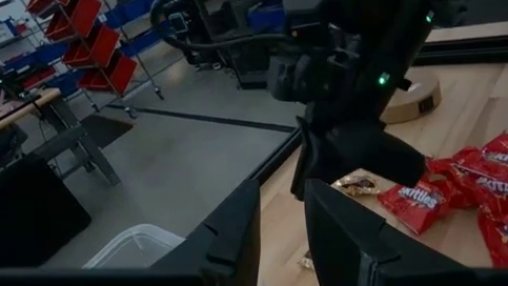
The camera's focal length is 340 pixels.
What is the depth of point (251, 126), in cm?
266.7
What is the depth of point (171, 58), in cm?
512.6
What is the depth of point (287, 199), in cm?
51.0
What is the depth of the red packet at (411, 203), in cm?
39.8
